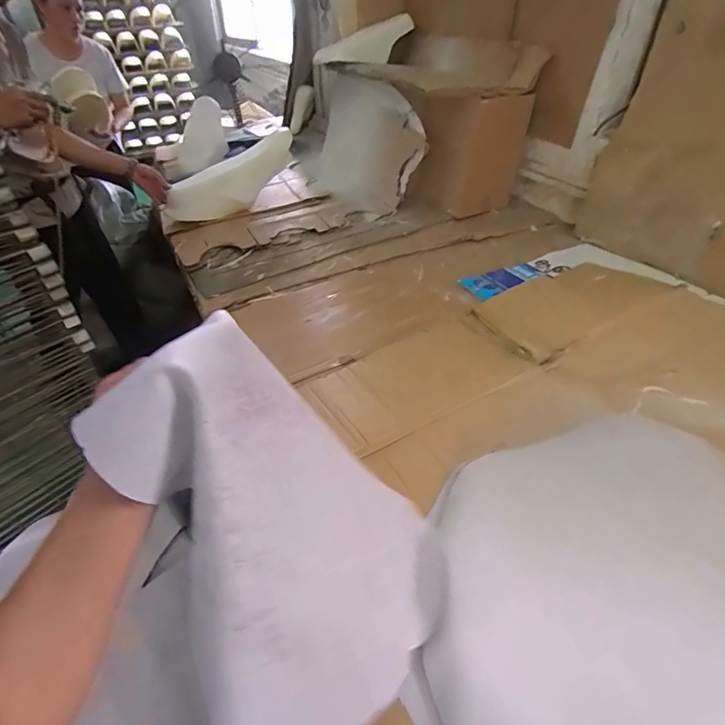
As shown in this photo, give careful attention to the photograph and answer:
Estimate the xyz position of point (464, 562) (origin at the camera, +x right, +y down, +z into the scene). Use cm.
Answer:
(13.9, 27.2, 62.8)

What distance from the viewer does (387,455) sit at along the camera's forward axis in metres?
0.77

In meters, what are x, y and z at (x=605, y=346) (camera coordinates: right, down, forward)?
(0.506, -0.035, 0.952)

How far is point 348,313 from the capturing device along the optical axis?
1.15 meters

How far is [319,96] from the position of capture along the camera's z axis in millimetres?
2010

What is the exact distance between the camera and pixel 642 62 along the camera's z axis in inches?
46.96

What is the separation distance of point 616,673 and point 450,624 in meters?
0.19

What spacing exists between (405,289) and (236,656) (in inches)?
38.67

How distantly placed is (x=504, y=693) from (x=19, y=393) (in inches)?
35.22

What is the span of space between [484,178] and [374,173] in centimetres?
39.2

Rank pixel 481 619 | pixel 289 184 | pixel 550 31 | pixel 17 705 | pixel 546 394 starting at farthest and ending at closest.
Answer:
pixel 289 184, pixel 550 31, pixel 546 394, pixel 481 619, pixel 17 705

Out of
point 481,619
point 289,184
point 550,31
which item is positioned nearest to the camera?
point 481,619

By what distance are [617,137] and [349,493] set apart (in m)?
1.30

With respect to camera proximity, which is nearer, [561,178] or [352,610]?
[352,610]

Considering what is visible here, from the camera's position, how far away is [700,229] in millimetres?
1107

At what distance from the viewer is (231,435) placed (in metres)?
0.33

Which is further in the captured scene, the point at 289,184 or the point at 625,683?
the point at 289,184

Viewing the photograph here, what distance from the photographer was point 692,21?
106.7cm

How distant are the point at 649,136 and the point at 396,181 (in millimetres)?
732

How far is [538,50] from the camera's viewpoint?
1354 mm

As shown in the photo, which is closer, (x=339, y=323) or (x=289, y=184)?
(x=339, y=323)

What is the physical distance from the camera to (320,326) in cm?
111.3

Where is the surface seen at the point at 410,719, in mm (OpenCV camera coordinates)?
(52, 390, 509)
